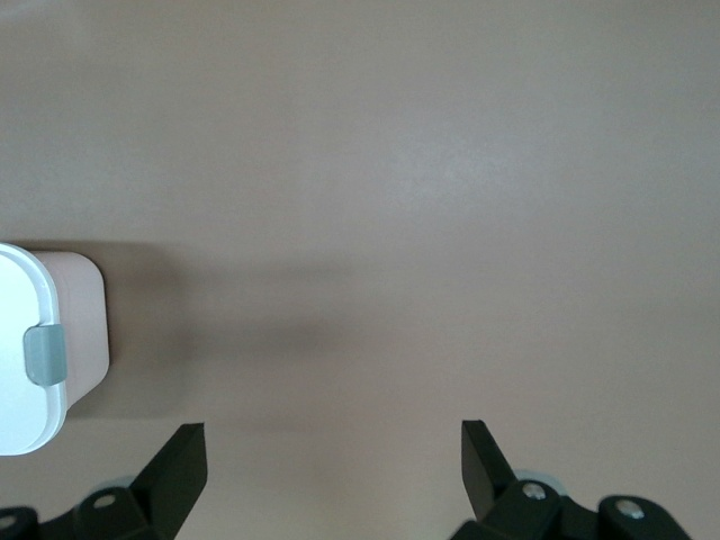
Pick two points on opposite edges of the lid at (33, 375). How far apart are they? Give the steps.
Actual size ≈ 22.0 cm
Edges: (33, 255), (33, 450)
Size in pixels = 450 - 255 = 195 px
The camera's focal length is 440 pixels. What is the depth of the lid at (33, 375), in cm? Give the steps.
Distance from the camera = focal length · actual size / size in pixels = 440 · 22.0 / 195 = 49.6 cm
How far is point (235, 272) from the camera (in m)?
0.594
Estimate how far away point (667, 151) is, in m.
0.555
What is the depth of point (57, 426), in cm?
48.7
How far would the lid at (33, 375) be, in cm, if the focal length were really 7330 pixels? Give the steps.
Distance from the camera = focal length · actual size / size in pixels = 7330 · 22.0 / 195 = 827.0 cm
